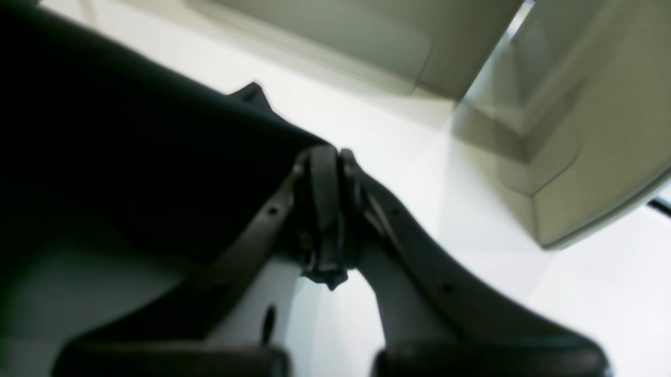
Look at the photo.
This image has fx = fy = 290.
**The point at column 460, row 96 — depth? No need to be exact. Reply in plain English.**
It's about 629mm away.

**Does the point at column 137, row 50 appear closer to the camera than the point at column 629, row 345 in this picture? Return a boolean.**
False

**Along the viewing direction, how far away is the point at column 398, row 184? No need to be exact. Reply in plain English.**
It's 445mm away.

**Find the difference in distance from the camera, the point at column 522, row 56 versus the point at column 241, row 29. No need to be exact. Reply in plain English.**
Roughly 131mm.

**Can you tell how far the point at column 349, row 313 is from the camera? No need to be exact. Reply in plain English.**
315mm from the camera.

